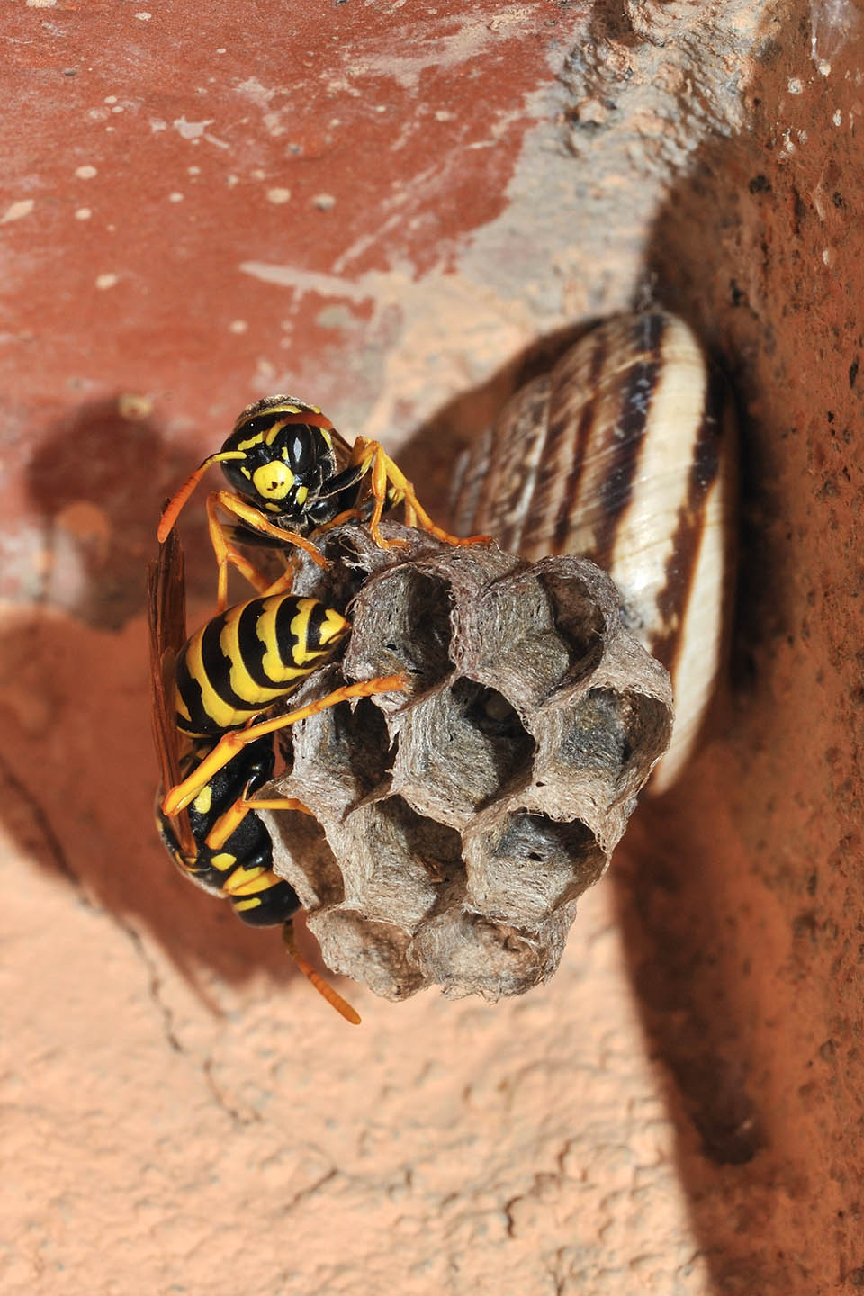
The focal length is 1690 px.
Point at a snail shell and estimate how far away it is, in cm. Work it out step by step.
Position in the image: (625, 494)
Endpoints: (578, 342), (683, 766)
Size in the image = sqrt((683 - 578)^2 + (766 - 342)^2) = 437 px
True size ≈ 1.6 cm
Distance from the camera = focal length * true size / size in the image = 1690 * 1.6 / 437 = 6.2 cm
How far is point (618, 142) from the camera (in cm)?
6.3
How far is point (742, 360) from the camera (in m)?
0.064
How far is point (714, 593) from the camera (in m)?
0.061
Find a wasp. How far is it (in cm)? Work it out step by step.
Position in the image: (229, 750)
Endpoints: (171, 535), (346, 1018)
Size in the image = sqrt((346 - 171)^2 + (1018 - 535)^2) = 514 px
True size ≈ 1.7 cm
Distance from the camera = focal length * true size / size in the image = 1690 * 1.7 / 514 = 5.6 cm
